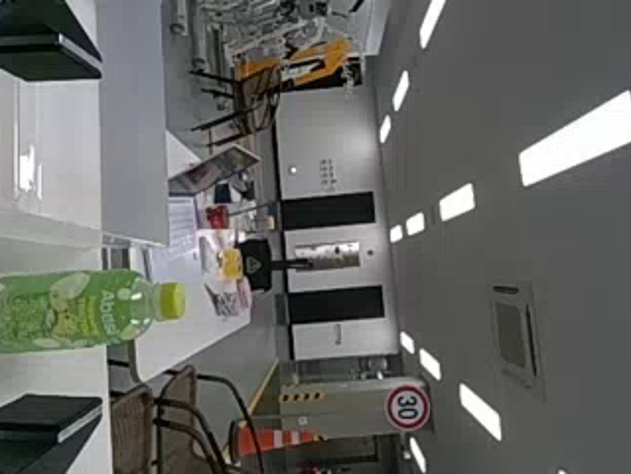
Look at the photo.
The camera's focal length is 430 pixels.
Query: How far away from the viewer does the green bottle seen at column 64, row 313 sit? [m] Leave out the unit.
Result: 0.33
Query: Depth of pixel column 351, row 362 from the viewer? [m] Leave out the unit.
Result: 7.71
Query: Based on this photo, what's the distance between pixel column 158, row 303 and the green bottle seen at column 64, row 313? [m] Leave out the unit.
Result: 0.07
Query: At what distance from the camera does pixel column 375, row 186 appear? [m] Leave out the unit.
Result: 7.89
